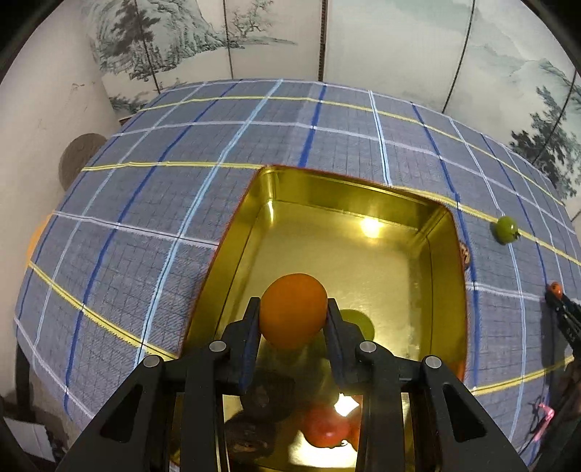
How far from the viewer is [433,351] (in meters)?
0.142

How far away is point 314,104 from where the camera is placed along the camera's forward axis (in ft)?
1.134

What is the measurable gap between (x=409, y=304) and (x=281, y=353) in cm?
11.5

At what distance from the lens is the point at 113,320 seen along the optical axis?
15.8cm

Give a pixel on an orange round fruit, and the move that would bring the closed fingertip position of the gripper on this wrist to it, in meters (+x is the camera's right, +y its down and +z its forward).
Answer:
[293,309], offset (0.001, -0.005, -0.028)

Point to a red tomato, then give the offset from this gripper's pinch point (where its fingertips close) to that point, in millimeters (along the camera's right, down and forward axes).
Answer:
(327, 425), offset (23, 78, -26)

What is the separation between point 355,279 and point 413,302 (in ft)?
0.191

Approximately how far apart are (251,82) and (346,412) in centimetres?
60.1

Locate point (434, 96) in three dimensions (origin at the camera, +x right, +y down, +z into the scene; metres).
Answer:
(0.541, -0.565, 0.569)

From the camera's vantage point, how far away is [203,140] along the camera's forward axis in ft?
0.949

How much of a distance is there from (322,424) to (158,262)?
197 millimetres

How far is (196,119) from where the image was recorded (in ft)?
1.072

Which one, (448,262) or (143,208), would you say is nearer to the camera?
(448,262)

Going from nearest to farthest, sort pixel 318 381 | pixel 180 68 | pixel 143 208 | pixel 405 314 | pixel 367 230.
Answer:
1. pixel 318 381
2. pixel 405 314
3. pixel 367 230
4. pixel 143 208
5. pixel 180 68

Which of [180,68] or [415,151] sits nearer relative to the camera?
[415,151]

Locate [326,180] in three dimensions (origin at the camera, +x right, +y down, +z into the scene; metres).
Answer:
(0.030, -0.055, 0.182)

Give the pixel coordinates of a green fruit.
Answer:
(360, 321)

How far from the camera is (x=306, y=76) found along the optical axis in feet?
2.200

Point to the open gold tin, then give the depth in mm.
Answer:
(447, 276), 153 mm

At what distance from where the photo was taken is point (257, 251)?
7.64 inches

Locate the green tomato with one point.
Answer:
(506, 229)

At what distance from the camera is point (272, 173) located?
18.5 centimetres
